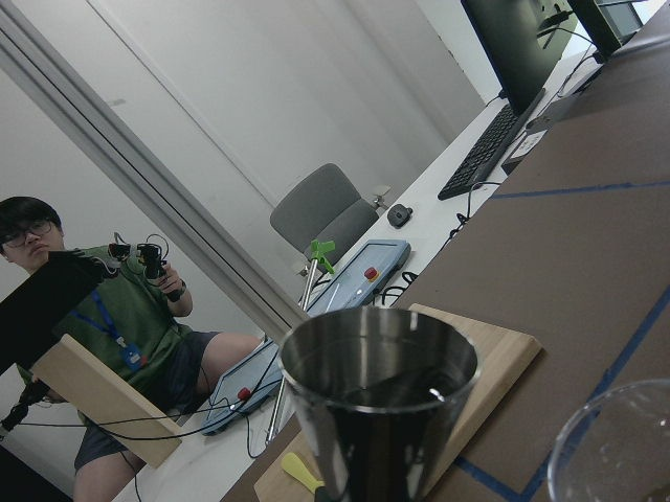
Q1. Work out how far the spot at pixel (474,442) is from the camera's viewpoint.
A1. 18.0in

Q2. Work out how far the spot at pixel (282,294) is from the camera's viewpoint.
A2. 27.0in

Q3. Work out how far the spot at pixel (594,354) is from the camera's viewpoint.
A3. 17.3in

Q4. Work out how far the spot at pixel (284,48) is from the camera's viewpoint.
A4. 107.2in

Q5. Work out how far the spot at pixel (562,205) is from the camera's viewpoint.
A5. 26.1in

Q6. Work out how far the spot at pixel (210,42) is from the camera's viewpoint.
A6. 101.5in

